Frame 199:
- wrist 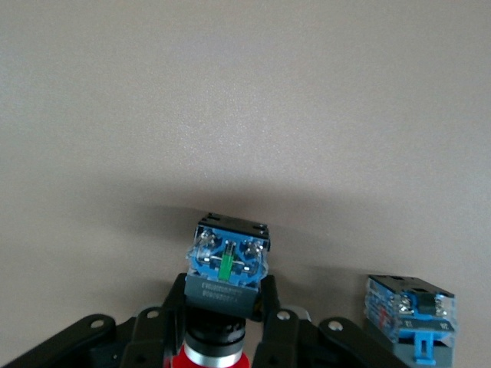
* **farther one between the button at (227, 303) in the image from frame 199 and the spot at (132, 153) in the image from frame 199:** spot at (132, 153) in the image from frame 199
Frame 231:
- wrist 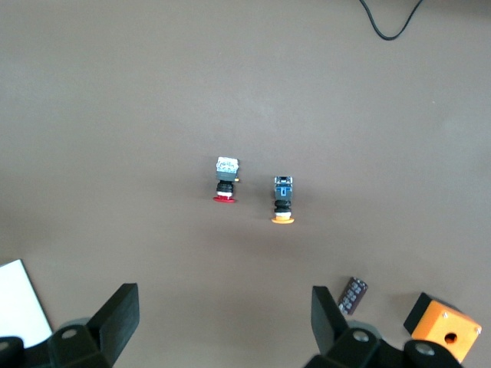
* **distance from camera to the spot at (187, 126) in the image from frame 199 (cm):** 17
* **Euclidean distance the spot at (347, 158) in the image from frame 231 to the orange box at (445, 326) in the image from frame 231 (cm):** 32
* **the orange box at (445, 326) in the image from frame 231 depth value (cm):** 49
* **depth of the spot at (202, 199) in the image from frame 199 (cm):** 17
